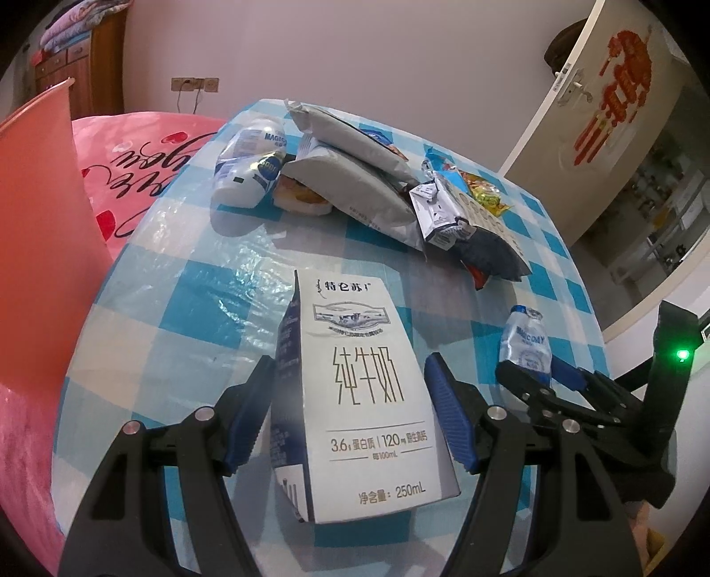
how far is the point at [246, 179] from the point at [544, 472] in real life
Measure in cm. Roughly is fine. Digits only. 23
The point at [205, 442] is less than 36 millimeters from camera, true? no
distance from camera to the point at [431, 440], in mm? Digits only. 86
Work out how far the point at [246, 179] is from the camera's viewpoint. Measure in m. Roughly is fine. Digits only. 0.18
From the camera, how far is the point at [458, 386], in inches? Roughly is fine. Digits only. 4
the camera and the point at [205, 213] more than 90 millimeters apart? yes
